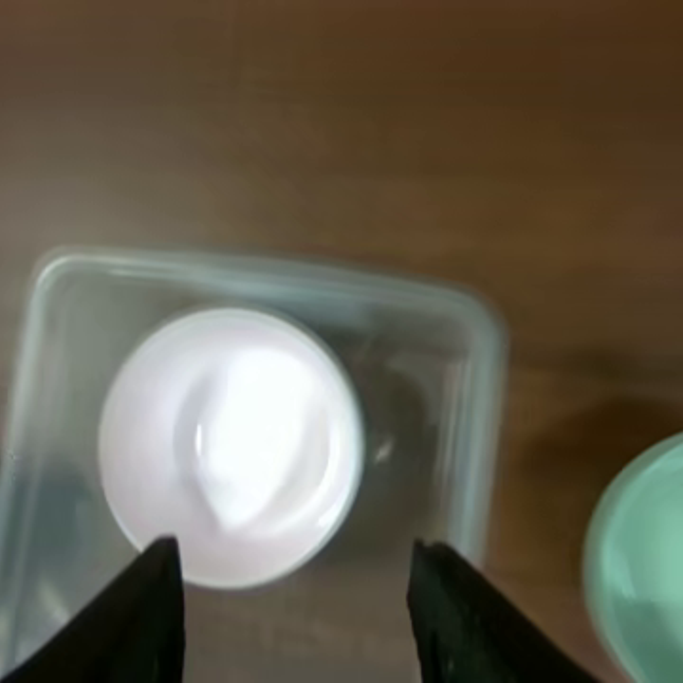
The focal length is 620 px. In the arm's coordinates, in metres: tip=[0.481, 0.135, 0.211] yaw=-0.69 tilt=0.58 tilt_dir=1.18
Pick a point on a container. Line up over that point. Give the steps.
Container: pixel (315, 627)
Where the gripper would land: (398, 463)
Error right in the picture: about -0.043 m
Error up in the picture: about -0.082 m
Picture right, in the arm's axes = (cos(yaw), sin(yaw)) = (cos(-0.69), sin(-0.69)) = (0.771, -0.637)
Picture up, in the arm's axes = (-sin(yaw), cos(yaw)) = (0.637, 0.771)
Move = error right * picture right + error up * picture up = -0.043 * (0.771, -0.637) + (-0.082) * (0.637, 0.771) = (-0.085, -0.036) m
Target = tip + move = (0.481, 0.135) + (-0.085, -0.036) = (0.396, 0.099) m
Distance to move = sqrt((-0.085)^2 + (-0.036)^2) = 0.092 m
Lined up already (within 0.02 m)? 0.092 >= 0.02, so no
